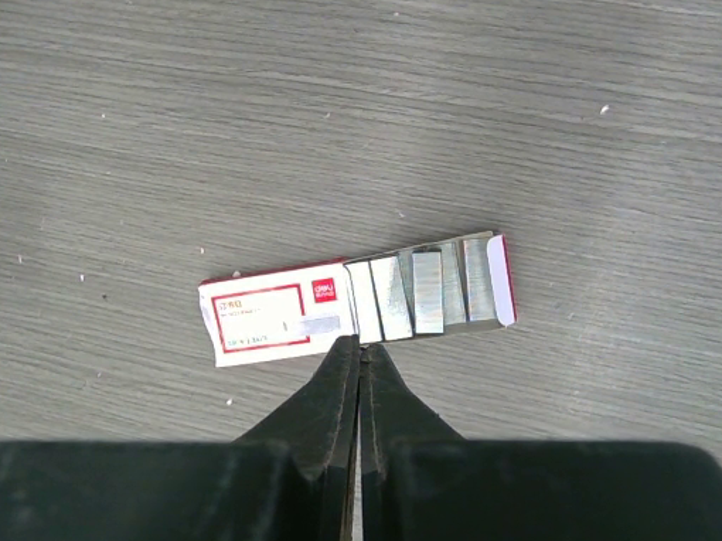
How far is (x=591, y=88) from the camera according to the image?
0.722 ft

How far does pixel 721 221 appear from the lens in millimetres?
218

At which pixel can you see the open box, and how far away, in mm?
(276,319), 245 mm

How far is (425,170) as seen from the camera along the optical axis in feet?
0.774

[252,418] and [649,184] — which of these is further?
[252,418]

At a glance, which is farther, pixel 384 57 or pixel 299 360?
pixel 299 360

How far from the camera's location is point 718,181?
0.217 metres

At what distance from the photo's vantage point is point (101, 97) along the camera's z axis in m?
0.257

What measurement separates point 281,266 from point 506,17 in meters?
0.141

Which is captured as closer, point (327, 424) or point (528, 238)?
point (327, 424)

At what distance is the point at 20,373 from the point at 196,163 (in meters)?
0.149

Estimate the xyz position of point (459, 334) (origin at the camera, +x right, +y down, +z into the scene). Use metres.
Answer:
(0.044, 0.029, 0.244)

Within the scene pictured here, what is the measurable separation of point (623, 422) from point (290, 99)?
0.201m

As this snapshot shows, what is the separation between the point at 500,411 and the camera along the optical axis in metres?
0.245

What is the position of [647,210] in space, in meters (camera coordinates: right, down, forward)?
(0.116, -0.024, 0.223)

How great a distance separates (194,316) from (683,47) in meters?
0.236

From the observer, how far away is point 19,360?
0.940ft

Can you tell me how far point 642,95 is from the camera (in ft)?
0.713
